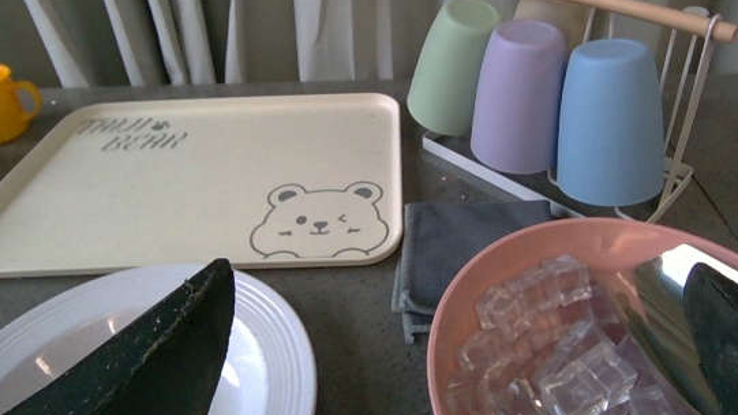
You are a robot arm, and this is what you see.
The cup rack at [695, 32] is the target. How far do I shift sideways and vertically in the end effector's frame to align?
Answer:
Right 18.8 centimetres, down 4.6 centimetres
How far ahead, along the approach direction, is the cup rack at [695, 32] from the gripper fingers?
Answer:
29.8 centimetres
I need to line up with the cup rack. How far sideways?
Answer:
Right 18.8 centimetres
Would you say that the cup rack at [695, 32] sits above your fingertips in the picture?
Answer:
Yes
